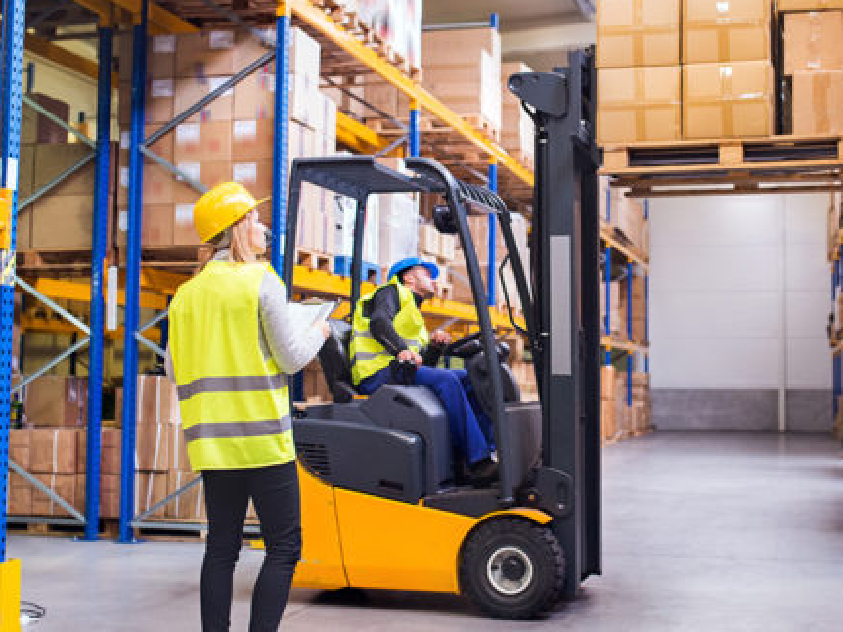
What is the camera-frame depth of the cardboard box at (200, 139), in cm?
729.7
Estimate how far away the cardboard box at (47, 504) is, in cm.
758.6
